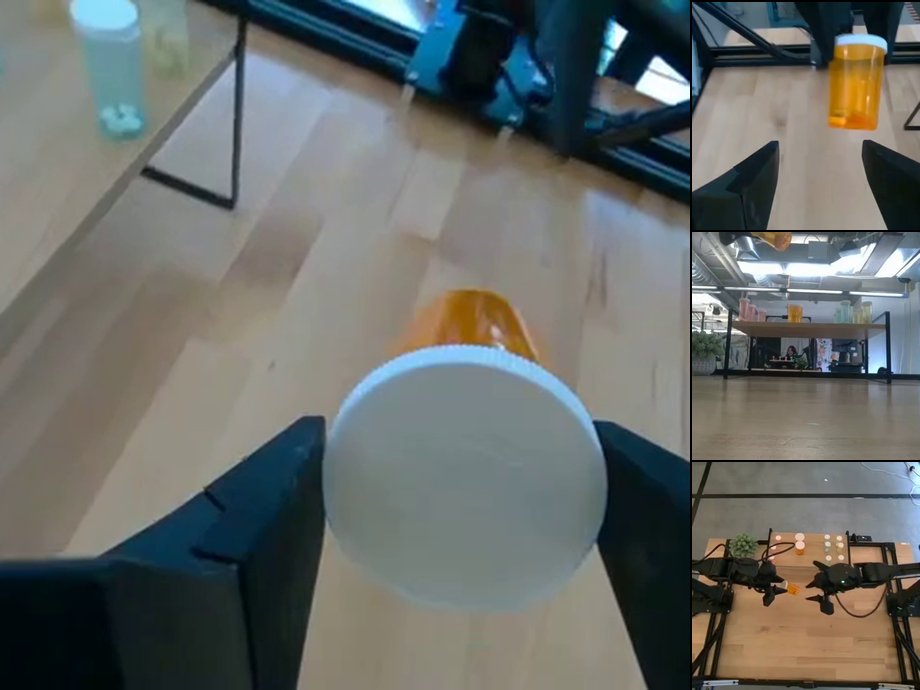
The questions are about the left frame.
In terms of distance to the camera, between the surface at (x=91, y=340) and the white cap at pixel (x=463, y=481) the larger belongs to the surface at (x=91, y=340).
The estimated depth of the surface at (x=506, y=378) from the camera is 9.1 centimetres.
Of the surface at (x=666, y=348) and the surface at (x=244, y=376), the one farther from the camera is the surface at (x=666, y=348).
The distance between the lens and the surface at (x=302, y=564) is 8.6 centimetres.
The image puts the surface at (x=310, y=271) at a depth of 49.1 centimetres.
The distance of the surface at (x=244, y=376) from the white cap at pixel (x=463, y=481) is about 34.7 centimetres.
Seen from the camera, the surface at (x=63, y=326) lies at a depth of 42.6 centimetres.
